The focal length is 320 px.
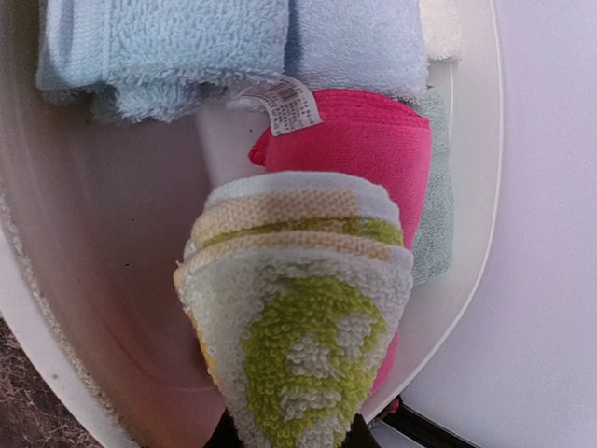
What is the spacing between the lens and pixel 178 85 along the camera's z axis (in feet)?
0.260

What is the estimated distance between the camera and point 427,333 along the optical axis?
0.669 feet

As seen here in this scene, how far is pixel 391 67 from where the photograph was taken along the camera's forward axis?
0.389 ft

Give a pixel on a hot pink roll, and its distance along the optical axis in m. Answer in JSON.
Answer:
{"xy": [364, 149], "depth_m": 0.120}

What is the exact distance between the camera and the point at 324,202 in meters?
0.067

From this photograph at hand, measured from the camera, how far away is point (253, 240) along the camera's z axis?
65mm

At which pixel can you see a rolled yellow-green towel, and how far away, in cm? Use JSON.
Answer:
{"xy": [298, 355], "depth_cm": 6.0}

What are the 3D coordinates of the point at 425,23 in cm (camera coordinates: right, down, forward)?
(8.1, -11.9, 15.2)

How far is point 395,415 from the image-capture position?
432 millimetres

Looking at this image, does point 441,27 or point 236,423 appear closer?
point 236,423

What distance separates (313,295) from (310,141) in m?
0.075

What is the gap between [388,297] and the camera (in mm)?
65

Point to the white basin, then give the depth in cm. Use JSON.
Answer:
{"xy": [466, 233], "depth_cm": 22.9}

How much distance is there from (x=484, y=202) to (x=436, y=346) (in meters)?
0.117

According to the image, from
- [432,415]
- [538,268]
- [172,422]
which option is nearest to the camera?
[172,422]

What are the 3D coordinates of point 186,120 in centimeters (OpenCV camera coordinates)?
(-4.7, -4.7, 13.5)

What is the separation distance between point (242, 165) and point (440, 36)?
146 mm

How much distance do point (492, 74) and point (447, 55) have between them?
0.052 metres

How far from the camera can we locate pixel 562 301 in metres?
0.201

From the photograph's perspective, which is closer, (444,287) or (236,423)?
(236,423)
